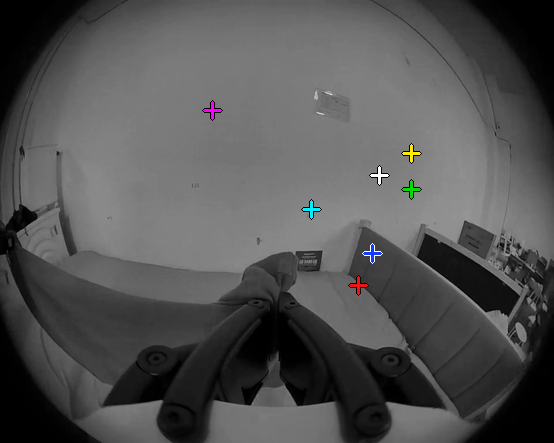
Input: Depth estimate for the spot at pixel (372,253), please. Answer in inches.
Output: roughly 30 inches
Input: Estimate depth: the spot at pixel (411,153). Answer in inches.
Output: roughly 34 inches
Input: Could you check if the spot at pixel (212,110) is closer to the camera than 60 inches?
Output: yes
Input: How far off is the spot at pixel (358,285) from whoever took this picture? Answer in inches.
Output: roughly 31 inches
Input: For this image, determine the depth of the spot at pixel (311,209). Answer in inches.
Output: roughly 34 inches
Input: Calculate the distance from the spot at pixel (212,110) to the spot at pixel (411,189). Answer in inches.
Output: roughly 55 inches
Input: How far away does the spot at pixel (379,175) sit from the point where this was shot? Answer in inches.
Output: roughly 35 inches
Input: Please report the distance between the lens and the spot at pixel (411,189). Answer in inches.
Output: roughly 38 inches
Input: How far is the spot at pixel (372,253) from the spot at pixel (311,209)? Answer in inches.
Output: roughly 16 inches
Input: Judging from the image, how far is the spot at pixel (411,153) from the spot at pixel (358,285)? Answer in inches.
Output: roughly 40 inches
